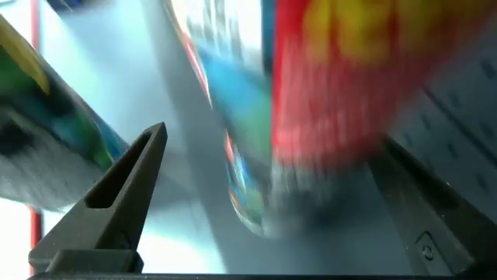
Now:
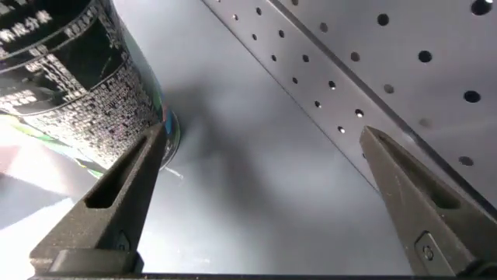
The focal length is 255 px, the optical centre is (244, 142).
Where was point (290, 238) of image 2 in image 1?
out of view
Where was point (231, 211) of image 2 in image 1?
[327, 244]
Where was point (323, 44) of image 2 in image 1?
[451, 112]
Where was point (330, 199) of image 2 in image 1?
hidden
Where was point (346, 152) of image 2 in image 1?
hidden
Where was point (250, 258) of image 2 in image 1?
out of view
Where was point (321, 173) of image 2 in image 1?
hidden
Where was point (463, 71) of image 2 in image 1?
out of view
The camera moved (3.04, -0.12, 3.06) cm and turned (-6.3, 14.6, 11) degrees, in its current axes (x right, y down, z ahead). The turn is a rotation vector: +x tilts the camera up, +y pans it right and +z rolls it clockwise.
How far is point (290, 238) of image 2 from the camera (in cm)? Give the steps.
Match in image 1: out of view, so can't triangulate
Estimated depth: about 16.6 cm
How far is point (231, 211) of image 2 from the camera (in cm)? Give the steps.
Match in image 1: (327, 244)
Lens distortion: small
With the camera's turn undone = (327, 244) rotated by (6.3, -14.6, -11) degrees = (272, 198)
Parallax in x = 272 - 231 = 41 px
Pixels from centre = 272 - 244 = 28 px
Depth = (focal length * move right - pixels from centre * move ahead) / parallax = (255 * 3.04 - 28 * 3.06) / 41 = (775.2 - 85.68) / 41 = 689.52 / 41 = 16.8 cm
